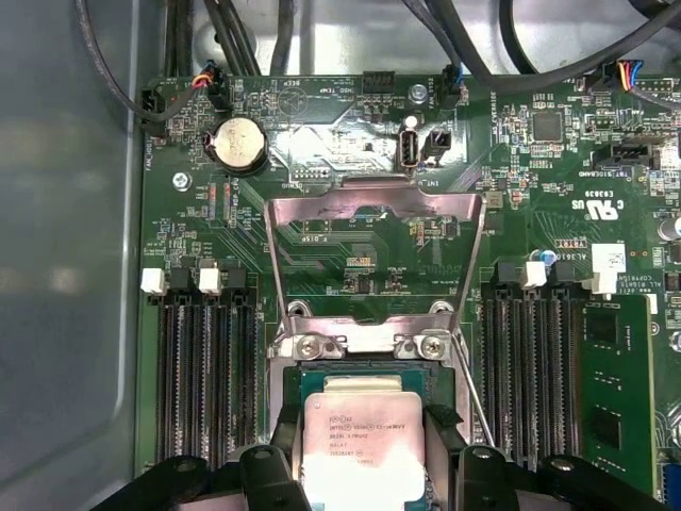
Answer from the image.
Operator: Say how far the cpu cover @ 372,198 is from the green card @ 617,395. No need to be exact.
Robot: 11 centimeters.
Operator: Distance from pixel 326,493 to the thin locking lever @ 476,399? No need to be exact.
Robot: 7 centimeters.
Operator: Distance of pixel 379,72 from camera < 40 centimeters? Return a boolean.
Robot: True
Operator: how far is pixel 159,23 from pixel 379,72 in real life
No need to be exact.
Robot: 10 centimeters.
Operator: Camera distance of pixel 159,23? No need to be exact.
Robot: 18 centimeters.
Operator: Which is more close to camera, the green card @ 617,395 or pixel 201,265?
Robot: The green card @ 617,395.
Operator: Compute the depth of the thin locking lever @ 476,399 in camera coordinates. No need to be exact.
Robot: 16 centimeters.
